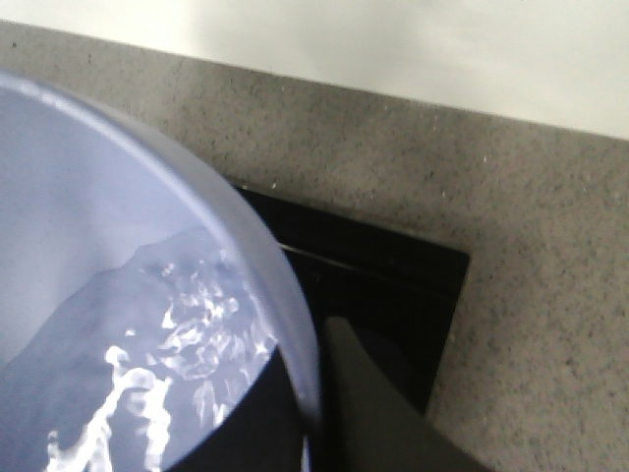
- depth offset the surface at (312,178) relative to the surface at (127,322): 23.3 centimeters
- the light blue bowl at (119,226) depth value: 14.3 centimeters
- the surface at (137,81) distance from lens: 46.4 centimeters
- which nearer the surface at (571,282) or the surface at (232,294): The surface at (232,294)
